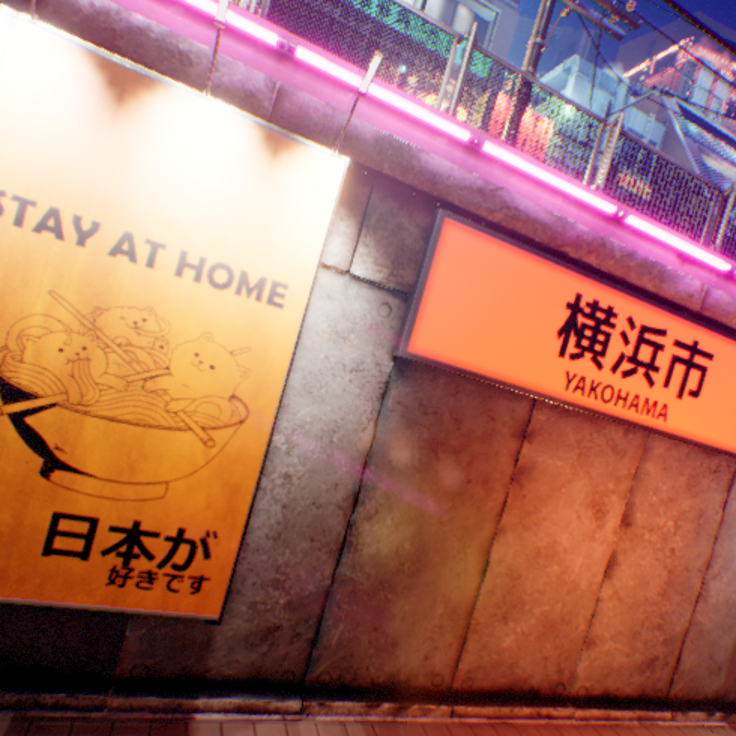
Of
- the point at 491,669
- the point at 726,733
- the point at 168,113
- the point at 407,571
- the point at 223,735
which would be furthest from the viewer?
the point at 726,733

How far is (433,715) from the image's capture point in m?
5.85

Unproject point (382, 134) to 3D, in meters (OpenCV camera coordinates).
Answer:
(0.14, -2.36, 4.97)

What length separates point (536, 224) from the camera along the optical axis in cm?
569

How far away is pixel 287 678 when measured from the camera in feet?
17.5

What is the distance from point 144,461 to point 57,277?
5.30 ft

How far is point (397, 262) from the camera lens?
531 cm

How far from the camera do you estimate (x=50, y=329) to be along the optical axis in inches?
146

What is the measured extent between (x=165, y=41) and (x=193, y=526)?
4251 mm

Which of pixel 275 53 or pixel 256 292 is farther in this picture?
pixel 275 53

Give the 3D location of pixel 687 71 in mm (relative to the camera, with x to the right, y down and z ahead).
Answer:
(18178, -16846, 28474)

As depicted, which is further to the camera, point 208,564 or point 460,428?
point 460,428

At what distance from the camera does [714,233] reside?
8.07 meters

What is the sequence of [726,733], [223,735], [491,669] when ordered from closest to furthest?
1. [223,735]
2. [491,669]
3. [726,733]

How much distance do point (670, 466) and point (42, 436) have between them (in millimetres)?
7787

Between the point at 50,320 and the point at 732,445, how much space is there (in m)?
8.78

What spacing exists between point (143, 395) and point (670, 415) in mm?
6702

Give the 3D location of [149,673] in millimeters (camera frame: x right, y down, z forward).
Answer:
(-2257, 3163, 4799)

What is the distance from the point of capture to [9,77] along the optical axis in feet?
11.5

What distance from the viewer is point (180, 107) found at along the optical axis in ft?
12.8

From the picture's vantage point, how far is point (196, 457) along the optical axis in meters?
4.15

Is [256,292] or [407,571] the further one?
[407,571]

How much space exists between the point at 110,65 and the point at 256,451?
129 inches
